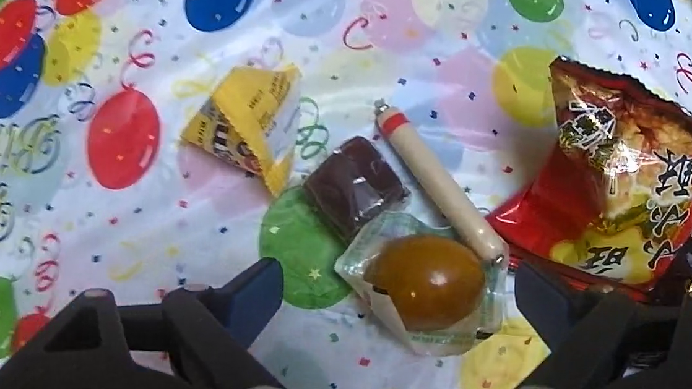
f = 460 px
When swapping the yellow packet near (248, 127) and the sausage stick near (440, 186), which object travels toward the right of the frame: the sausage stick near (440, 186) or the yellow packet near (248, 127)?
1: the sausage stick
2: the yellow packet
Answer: 2
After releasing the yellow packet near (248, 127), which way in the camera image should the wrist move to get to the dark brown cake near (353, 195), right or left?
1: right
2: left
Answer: 1
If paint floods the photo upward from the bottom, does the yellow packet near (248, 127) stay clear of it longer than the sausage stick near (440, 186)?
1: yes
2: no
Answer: 1
